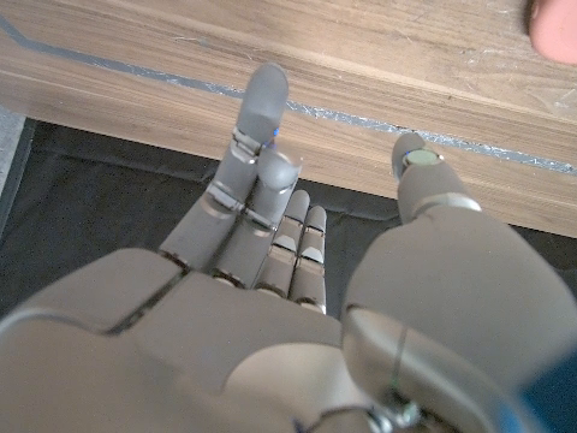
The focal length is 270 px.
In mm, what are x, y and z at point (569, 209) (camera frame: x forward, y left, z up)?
(446, -474, 10)

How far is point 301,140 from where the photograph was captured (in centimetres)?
38.4

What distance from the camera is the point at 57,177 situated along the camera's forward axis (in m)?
0.521

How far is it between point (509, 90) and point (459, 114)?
0.045m

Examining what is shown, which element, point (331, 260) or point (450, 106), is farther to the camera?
point (331, 260)

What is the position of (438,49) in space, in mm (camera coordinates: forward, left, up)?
(199, -110, 113)

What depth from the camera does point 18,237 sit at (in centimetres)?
50.6

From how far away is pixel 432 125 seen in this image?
0.957ft

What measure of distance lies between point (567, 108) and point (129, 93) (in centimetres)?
46.2

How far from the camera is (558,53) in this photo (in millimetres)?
165

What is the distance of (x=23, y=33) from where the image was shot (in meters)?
0.276

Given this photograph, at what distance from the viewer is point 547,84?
0.211 m

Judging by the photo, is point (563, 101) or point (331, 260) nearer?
point (563, 101)

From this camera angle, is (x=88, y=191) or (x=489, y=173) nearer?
(x=489, y=173)

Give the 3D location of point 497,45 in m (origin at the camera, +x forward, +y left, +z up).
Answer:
(0.186, -0.144, 0.109)

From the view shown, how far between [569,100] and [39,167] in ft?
2.517

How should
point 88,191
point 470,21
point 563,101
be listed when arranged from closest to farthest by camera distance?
point 470,21
point 563,101
point 88,191

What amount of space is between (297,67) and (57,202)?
1.735 feet

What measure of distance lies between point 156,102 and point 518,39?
373 millimetres

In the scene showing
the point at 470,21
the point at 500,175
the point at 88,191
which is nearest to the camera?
the point at 470,21

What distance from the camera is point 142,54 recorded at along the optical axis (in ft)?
0.890

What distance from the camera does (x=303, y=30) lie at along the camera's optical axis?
20.8cm

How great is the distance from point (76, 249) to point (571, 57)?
2.225 feet
